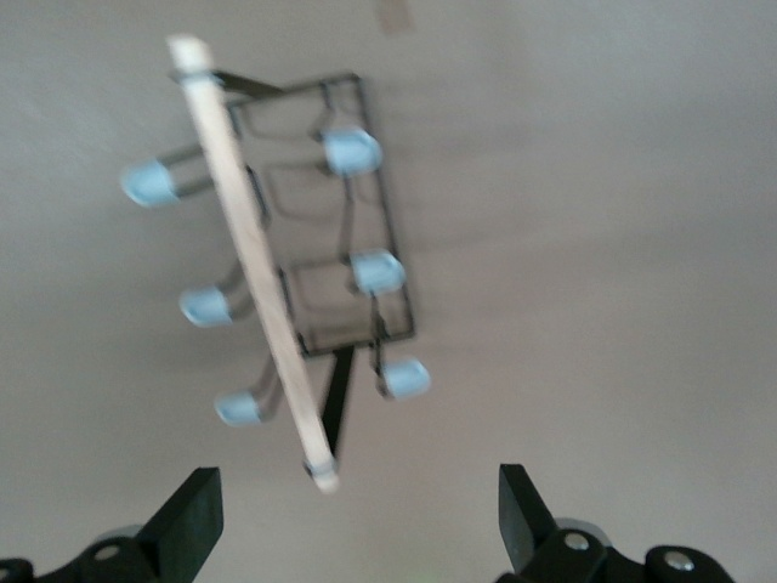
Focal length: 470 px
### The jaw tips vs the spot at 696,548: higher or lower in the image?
higher

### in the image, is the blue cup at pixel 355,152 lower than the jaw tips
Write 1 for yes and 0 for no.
0

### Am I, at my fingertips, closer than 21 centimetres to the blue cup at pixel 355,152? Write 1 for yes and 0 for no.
1

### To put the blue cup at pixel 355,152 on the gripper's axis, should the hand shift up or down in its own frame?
up

